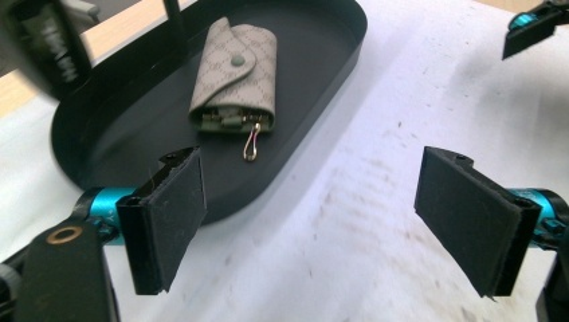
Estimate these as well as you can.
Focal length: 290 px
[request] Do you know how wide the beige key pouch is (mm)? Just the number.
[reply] 59
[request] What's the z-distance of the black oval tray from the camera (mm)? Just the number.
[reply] 218
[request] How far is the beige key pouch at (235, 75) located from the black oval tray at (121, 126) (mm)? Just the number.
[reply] 95
